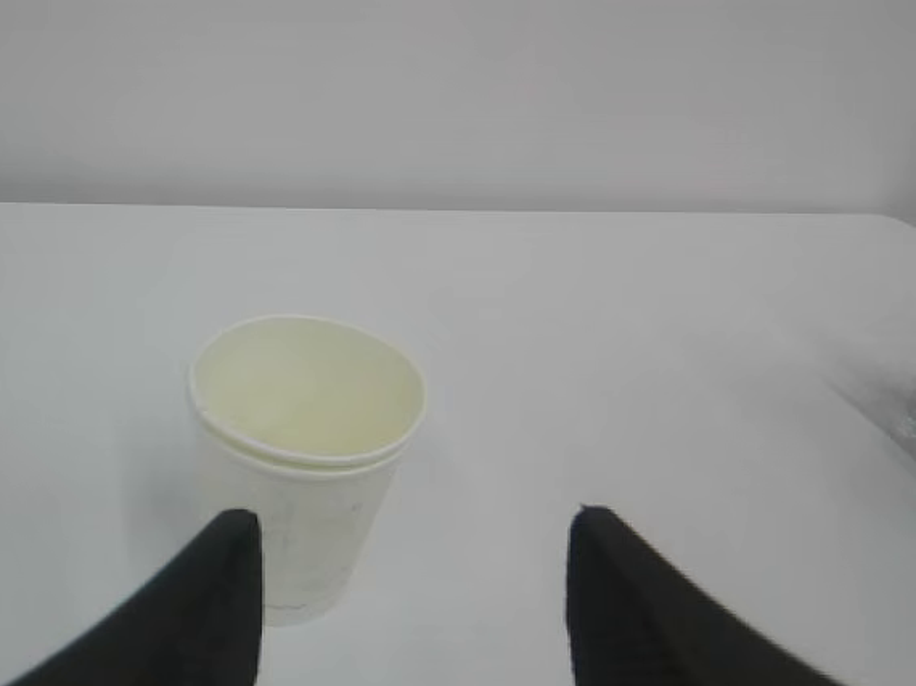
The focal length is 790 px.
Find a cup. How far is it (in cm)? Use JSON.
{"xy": [307, 402], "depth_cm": 27.5}
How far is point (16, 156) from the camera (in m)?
0.46
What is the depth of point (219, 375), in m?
0.25
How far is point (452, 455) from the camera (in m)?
0.35
